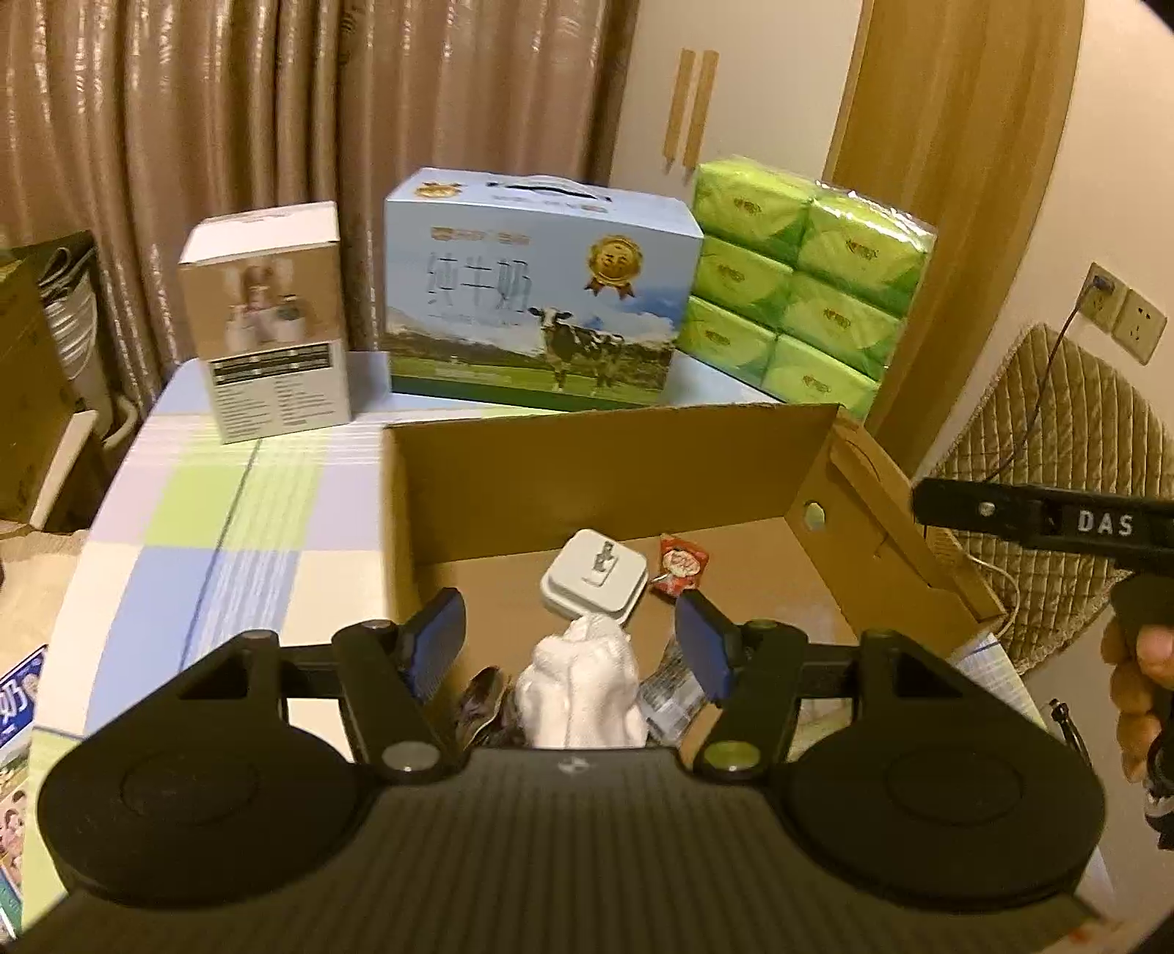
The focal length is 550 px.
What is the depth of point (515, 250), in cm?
43.6
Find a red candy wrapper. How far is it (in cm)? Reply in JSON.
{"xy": [679, 569], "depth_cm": 39.3}
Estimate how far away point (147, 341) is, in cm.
114.2
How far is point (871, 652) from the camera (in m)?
0.082
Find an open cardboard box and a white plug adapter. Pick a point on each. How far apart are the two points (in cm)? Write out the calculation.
Open cardboard box: pixel (588, 470), depth ≈ 36.3 cm
White plug adapter: pixel (595, 577), depth ≈ 36.1 cm
Difference in the image plane ≈ 7.1 cm
Depth difference = 36.3 − 36.1 = 0.2 cm
Straight-line distance = √(difference in the image plane² + depth difference²) = √(7.1² + 0.2²) = 7.1 cm
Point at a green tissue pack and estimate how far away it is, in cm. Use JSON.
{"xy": [800, 279], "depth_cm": 52.7}
